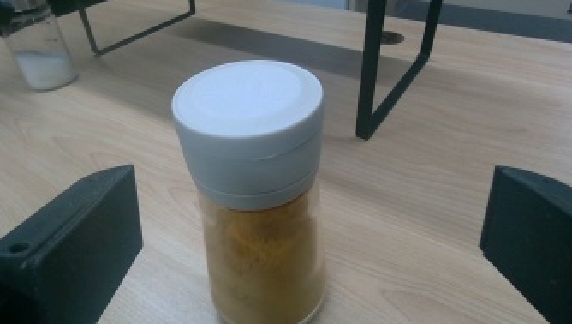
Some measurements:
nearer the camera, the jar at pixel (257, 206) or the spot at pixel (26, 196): The jar at pixel (257, 206)
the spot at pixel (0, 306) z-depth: 2.3 inches
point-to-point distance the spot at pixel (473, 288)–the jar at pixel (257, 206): 7.4 inches
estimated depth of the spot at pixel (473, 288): 10.6 inches
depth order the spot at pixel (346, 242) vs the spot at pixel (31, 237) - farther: The spot at pixel (346, 242)
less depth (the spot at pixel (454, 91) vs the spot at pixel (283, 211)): The spot at pixel (283, 211)
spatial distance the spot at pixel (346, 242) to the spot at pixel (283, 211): 5.5 inches
